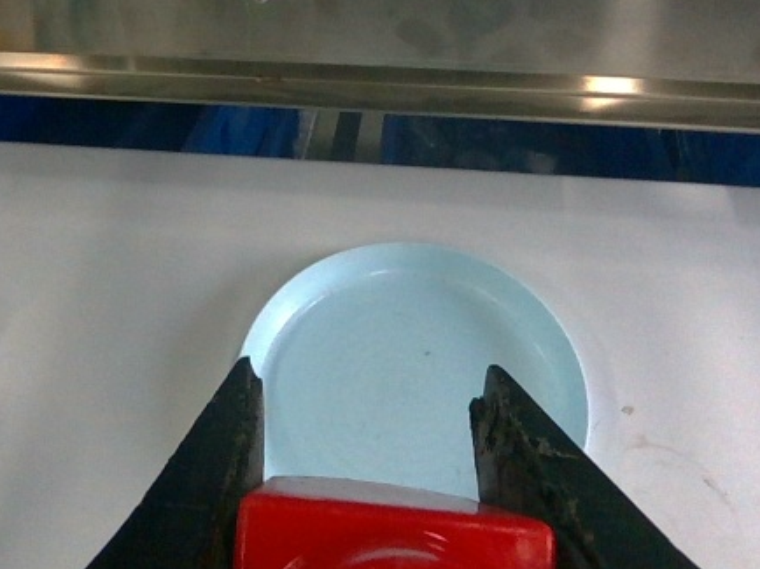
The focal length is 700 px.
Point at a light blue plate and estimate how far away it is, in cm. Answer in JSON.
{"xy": [373, 349], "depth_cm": 40.3}
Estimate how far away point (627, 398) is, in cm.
37.9
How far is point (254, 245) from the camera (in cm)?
46.5
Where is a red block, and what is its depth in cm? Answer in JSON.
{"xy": [335, 552], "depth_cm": 6.9}
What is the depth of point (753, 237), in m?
0.451
